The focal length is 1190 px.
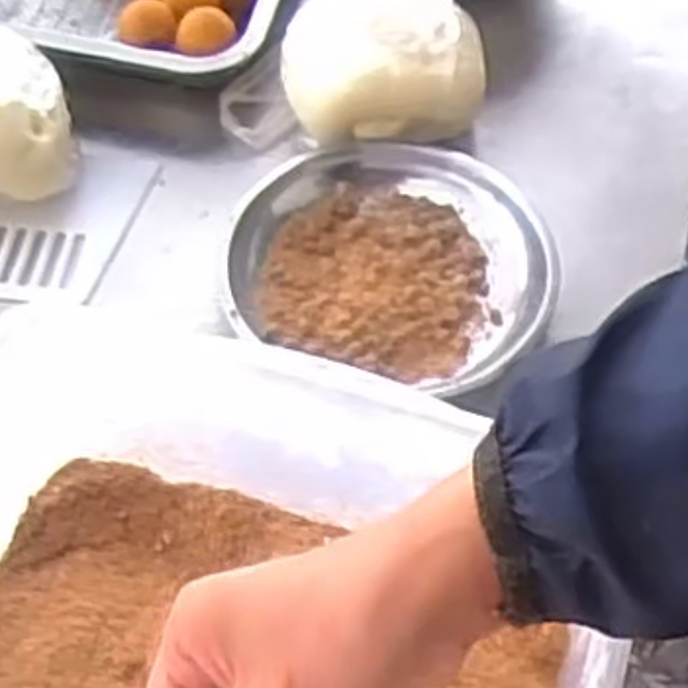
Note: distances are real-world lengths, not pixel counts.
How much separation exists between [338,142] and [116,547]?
0.970ft

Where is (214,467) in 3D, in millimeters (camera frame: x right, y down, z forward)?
(-60, 57, 544)

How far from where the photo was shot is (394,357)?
65.8 cm

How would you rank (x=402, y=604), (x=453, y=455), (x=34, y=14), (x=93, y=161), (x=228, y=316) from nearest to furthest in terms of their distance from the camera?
(x=402, y=604) < (x=453, y=455) < (x=228, y=316) < (x=93, y=161) < (x=34, y=14)

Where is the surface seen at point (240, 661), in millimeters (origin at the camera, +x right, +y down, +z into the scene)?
(-30, 93, 341)

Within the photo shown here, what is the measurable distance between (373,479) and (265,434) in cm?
5.0

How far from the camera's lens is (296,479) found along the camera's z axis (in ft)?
1.729

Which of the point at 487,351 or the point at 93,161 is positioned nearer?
the point at 487,351

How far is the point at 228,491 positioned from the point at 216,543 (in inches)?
1.01

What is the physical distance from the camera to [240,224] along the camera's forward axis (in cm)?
69.4

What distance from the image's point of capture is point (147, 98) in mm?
824

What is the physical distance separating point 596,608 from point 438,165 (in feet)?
1.365

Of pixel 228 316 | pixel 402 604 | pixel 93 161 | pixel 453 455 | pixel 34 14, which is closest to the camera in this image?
pixel 402 604

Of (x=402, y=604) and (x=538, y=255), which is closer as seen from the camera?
(x=402, y=604)

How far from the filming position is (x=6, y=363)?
2.139 ft

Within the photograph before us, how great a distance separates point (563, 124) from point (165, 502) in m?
0.387

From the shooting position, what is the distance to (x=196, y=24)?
767mm

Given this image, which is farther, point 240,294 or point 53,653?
point 240,294

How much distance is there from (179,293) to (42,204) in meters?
0.103

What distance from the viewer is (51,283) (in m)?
0.694

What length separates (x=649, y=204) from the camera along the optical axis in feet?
2.491

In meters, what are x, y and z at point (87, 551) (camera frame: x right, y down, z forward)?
(-0.122, 0.099, 0.554)

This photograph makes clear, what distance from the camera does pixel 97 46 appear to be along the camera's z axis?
743 mm
